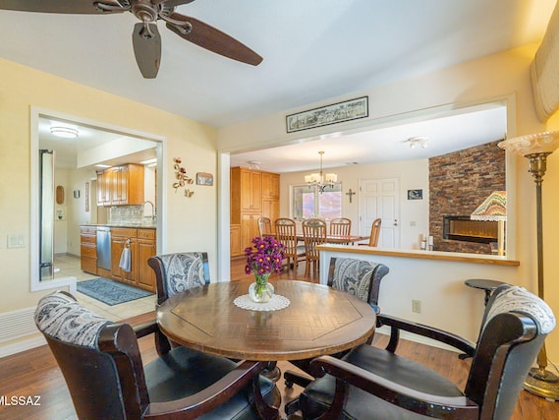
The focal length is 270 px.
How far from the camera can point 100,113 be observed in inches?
107

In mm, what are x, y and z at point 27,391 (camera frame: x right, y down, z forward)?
(-1672, 1207, 1742)

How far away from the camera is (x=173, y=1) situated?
1164mm

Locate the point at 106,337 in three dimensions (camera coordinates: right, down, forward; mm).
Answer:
(-470, 346, 720)

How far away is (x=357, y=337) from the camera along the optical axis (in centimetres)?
113

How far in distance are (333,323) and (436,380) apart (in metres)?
0.49

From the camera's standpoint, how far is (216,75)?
7.97 ft

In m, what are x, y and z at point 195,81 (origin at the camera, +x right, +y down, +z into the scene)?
(-0.79, -1.21, 2.53)

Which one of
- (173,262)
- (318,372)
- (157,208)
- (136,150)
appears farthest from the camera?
(136,150)

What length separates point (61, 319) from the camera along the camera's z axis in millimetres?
780

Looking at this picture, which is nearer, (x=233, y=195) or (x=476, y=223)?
(x=476, y=223)

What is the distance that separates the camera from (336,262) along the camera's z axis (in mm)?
2026

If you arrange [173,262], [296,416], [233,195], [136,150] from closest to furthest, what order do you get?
[296,416] → [173,262] → [136,150] → [233,195]

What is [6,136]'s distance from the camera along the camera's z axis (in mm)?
2147

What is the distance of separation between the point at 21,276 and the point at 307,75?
9.94ft

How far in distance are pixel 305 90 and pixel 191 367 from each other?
8.29ft

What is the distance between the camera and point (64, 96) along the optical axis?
246 cm

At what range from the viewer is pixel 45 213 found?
7.96ft

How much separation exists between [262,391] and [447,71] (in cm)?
272

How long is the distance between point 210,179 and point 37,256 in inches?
81.7

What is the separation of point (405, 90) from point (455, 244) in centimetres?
411

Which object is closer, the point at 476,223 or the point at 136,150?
the point at 136,150

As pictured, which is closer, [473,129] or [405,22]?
[405,22]
